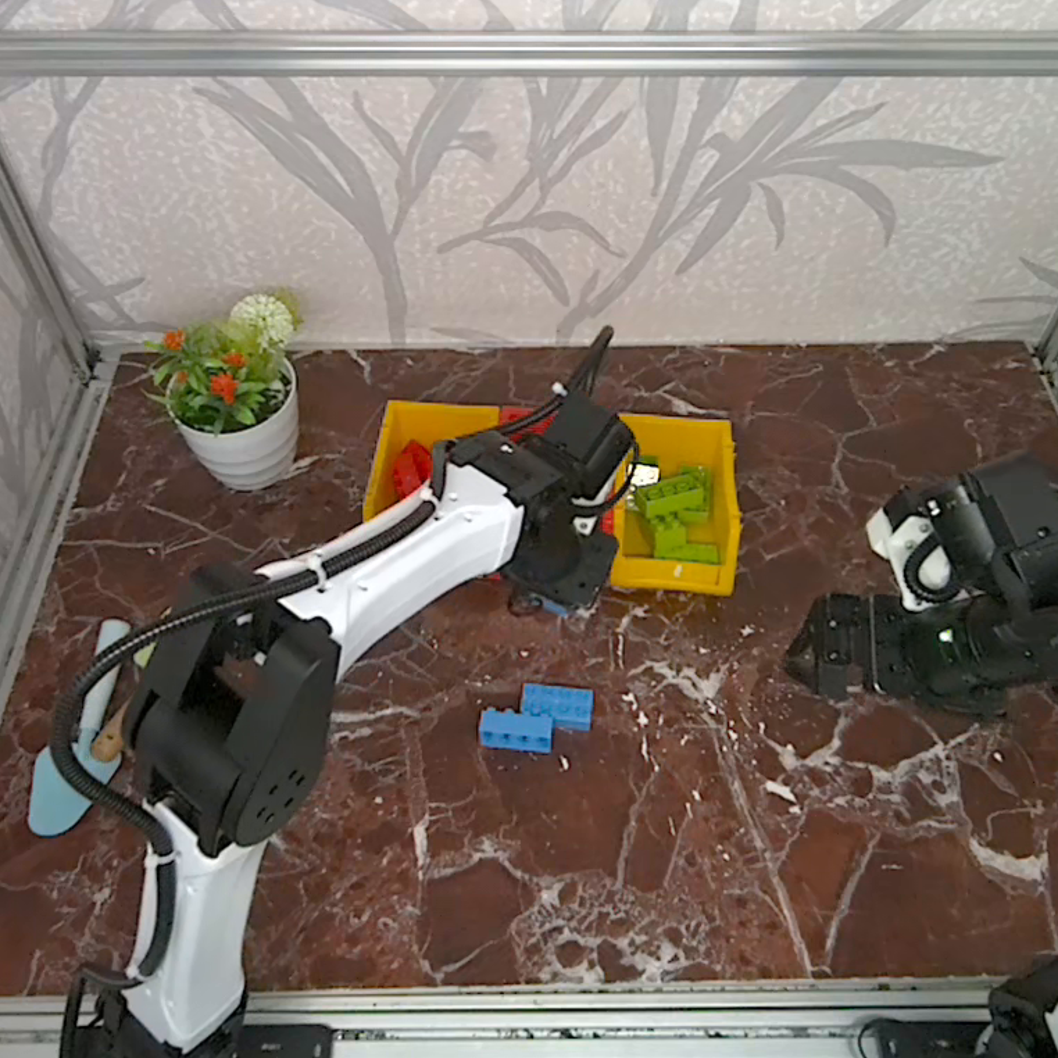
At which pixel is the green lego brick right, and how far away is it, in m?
(671, 543), 1.024 m
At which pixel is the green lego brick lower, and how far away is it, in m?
(675, 503), 1.041 m
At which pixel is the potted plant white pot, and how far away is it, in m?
(258, 456), 1.049 m
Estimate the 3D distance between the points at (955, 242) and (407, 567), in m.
0.86
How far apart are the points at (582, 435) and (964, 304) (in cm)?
70.9
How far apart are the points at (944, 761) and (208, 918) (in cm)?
64.4
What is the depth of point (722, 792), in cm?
89.4
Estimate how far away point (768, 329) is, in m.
1.26
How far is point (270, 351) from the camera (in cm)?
106.3
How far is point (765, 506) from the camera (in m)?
1.09
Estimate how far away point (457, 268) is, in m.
1.18
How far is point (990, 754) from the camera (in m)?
0.92
